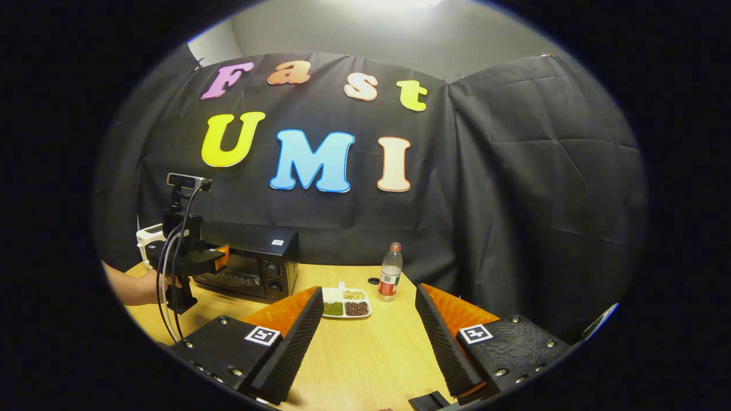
Prompt: Find the depth of the point at (393, 171). (in cm)
Response: The point at (393, 171) is at a depth of 79.6 cm.

Prompt: Tell which is farther away: the point at (348, 311) or the point at (474, 263).
Response: Of the point at (348, 311) and the point at (474, 263), the more remote from the camera is the point at (474, 263).

Prompt: In this picture, how far from the camera is the point at (499, 225), in cm?
Response: The depth of the point at (499, 225) is 62.5 cm.

Prompt: What's the range from the camera to the point at (314, 239), in cm?
Response: The camera sees the point at (314, 239) at a depth of 71.6 cm.

Prompt: checking depth order, the point at (269, 252) or the point at (383, 211) nearer the camera?
Response: In the comparison between the point at (269, 252) and the point at (383, 211), the closer to the camera is the point at (269, 252).

Prompt: Based on this photo, what's the distance between the point at (383, 211) and the point at (393, 171), in cm?
Response: The point at (393, 171) lies at a distance from the point at (383, 211) of about 20.4 cm.

